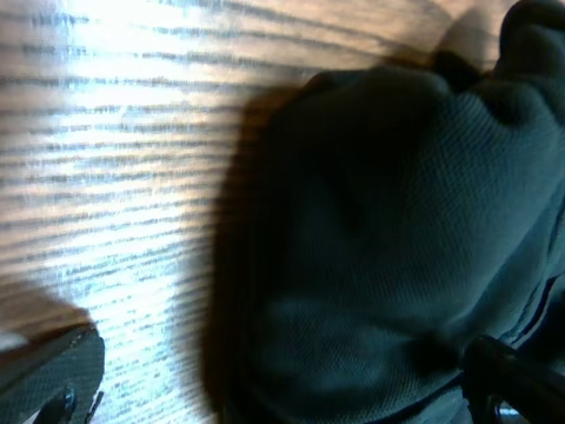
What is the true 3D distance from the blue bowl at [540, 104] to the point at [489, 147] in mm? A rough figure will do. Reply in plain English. I can't see the blue bowl here.
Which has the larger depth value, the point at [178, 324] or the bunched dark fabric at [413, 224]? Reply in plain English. My answer is the point at [178, 324].
